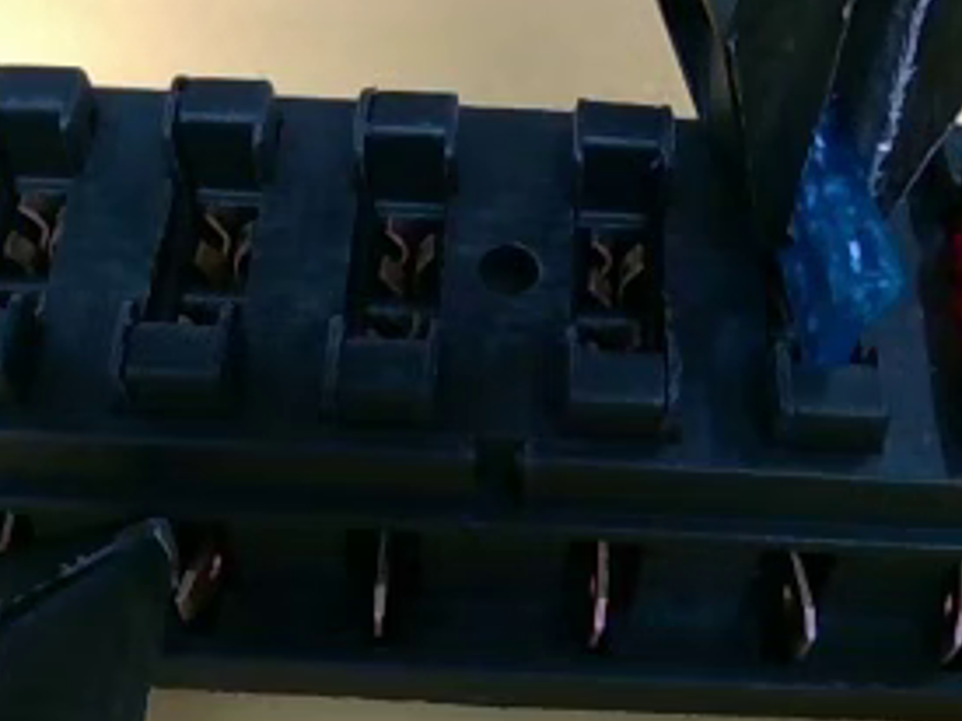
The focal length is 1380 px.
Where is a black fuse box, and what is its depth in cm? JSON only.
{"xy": [463, 404], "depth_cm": 10.3}
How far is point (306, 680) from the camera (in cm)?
11.6
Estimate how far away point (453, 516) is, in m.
0.10
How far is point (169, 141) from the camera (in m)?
0.11
